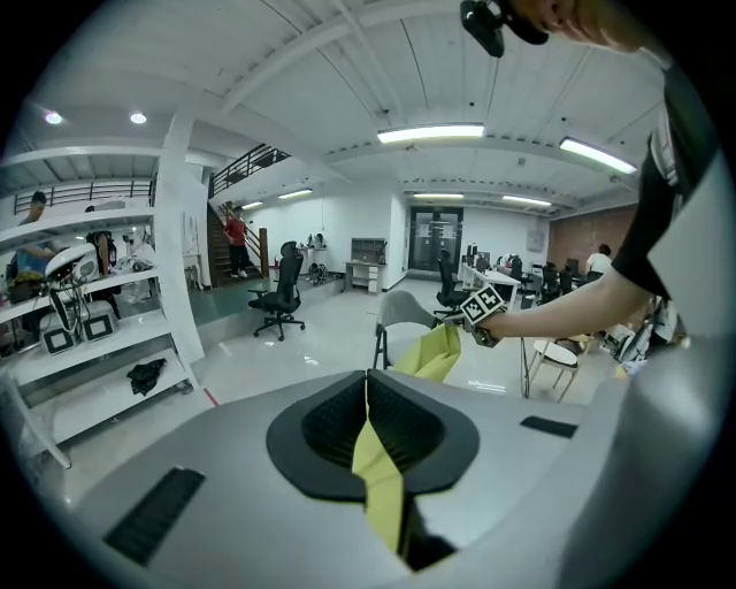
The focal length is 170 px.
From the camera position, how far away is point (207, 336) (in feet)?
5.079

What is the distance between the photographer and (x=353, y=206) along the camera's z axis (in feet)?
13.030

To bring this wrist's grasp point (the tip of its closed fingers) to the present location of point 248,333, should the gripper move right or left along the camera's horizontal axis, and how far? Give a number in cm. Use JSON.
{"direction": "left", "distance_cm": 152.8}

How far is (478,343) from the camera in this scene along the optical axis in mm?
437

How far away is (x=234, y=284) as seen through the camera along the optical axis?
320.1 cm

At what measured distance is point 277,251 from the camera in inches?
202.67

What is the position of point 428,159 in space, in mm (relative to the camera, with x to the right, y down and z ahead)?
(1210, -2438, 2706)

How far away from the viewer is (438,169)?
3.073 m

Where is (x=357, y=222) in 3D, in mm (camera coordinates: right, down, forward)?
(-175, -1586, 4015)

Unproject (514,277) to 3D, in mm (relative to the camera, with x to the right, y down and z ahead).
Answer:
(2856, -195, 2669)

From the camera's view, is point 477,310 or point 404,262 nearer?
point 477,310

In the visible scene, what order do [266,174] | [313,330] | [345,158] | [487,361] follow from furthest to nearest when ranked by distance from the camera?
[266,174]
[345,158]
[313,330]
[487,361]

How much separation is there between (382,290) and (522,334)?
12.497 feet

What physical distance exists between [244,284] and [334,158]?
3091mm

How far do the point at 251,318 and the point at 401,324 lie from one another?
214.4 centimetres

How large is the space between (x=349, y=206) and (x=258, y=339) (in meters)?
3.534

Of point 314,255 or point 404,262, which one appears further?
point 404,262

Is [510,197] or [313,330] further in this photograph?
[510,197]

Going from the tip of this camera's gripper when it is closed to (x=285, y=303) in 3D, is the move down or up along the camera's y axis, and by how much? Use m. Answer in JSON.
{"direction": "down", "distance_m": 0.123}

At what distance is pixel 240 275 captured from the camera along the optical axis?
3612mm

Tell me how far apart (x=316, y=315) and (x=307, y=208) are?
3315mm

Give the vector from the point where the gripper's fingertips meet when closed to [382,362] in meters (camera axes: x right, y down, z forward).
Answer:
(0.172, 0.697, 1.529)

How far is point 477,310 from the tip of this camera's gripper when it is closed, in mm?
397

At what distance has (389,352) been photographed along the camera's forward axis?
111.7 cm

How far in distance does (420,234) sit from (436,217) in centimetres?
75.7

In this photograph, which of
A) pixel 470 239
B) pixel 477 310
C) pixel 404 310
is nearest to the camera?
pixel 477 310

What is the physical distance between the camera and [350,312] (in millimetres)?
2899
